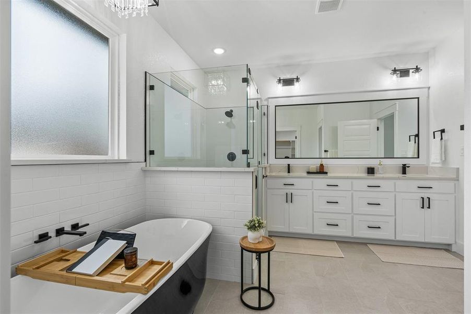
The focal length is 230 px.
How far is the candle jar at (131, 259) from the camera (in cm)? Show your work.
Endpoints: (130, 247), (131, 269)
Actual span ≈ 11.8 cm
Apparent span = √((131 − 130)² + (269 − 247)²) = 22 px
Distance from the camera = focal length × actual span / apparent span = 230 × 11.8 / 22 = 123.4 cm
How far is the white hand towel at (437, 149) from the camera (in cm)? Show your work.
Endpoints: (438, 138), (437, 163)
Actual span ≈ 34.8 cm
Apparent span = √((438 − 437)² + (163 − 138)²) = 25 px
Distance from the camera = focal length × actual span / apparent span = 230 × 34.8 / 25 = 320.2 cm
